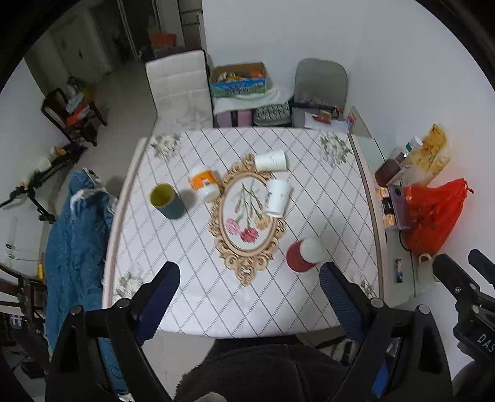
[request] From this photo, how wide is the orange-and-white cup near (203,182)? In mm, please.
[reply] 69 mm
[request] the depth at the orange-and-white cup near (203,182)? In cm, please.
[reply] 49.1 cm
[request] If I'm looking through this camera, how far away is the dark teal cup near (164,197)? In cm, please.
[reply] 46.7 cm
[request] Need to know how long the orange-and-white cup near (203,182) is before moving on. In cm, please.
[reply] 10.6 cm
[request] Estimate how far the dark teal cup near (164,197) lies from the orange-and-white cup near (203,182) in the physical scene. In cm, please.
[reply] 11.5 cm
